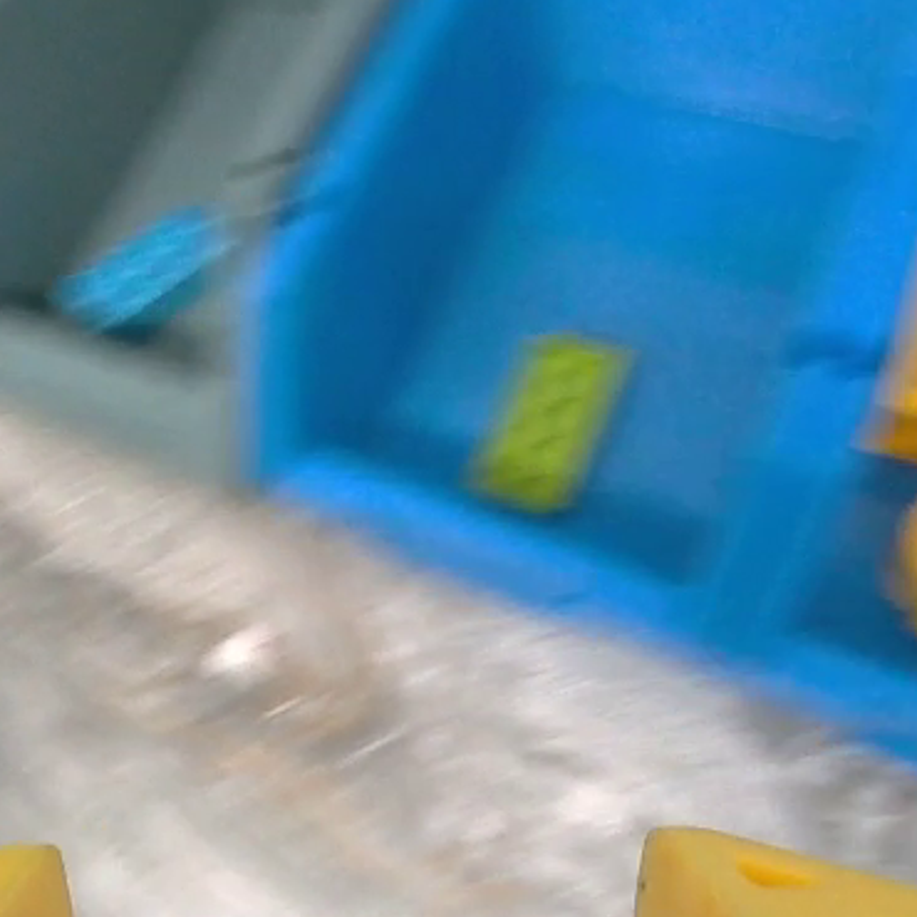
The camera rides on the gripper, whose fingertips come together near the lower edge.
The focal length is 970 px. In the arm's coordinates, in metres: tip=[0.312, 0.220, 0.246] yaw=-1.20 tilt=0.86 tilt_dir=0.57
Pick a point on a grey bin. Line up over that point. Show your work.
Grey bin: at (83, 385)
Going straight down, the gripper lands at: (518, 908)
Offset right in the image: about -0.133 m
Offset up in the image: about 0.173 m
Image right, in the arm's axes = (cos(yaw), sin(yaw)) = (cos(-1.20), sin(-1.20)) = (0.362, -0.932)
Image up, in the arm's axes = (-sin(yaw), cos(yaw)) = (0.932, 0.362)
Move = offset right * image right + offset up * image up = -0.133 * (0.362, -0.932) + 0.173 * (0.932, 0.362) = (0.113, 0.187) m
Target = tip + move = (0.312, 0.220) + (0.113, 0.187) = (0.425, 0.407) m
Length of the move = sqrt(0.113^2 + 0.187^2) = 0.218 m
Lined up already (within 0.02 m)? 0.218 >= 0.02, so no
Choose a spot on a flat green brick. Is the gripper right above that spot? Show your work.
Flat green brick: at (553, 420)
Going straight down, the gripper lands at: (518, 908)
Offset right in the image: about 0.026 m
Offset up in the image: about 0.159 m
Image right, in the arm's axes = (cos(yaw), sin(yaw)) = (cos(-1.20), sin(-1.20)) = (0.362, -0.932)
Image up, in the arm's axes = (-sin(yaw), cos(yaw)) = (0.932, 0.362)
Move = offset right * image right + offset up * image up = 0.026 * (0.362, -0.932) + 0.159 * (0.932, 0.362) = (0.158, 0.033) m
Target = tip + move = (0.312, 0.220) + (0.158, 0.033) = (0.470, 0.253) m
Length of the move = sqrt(0.158^2 + 0.033^2) = 0.161 m
Lined up (within 0.02 m)? 0.161 >= 0.02, so no
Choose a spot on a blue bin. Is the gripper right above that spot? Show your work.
Blue bin: at (712, 194)
Going straight down, the gripper lands at: (518, 908)
Offset right in the image: about 0.096 m
Offset up in the image: about 0.253 m
Image right, in the arm's axes = (cos(yaw), sin(yaw)) = (cos(-1.20), sin(-1.20)) = (0.362, -0.932)
Image up, in the arm's axes = (-sin(yaw), cos(yaw)) = (0.932, 0.362)
Move = offset right * image right + offset up * image up = 0.096 * (0.362, -0.932) + 0.253 * (0.932, 0.362) = (0.271, 0.002) m
Target = tip + move = (0.312, 0.220) + (0.271, 0.002) = (0.583, 0.222) m
Length of the move = sqrt(0.271^2 + 0.002^2) = 0.271 m
Lined up (within 0.02 m)? 0.271 >= 0.02, so no
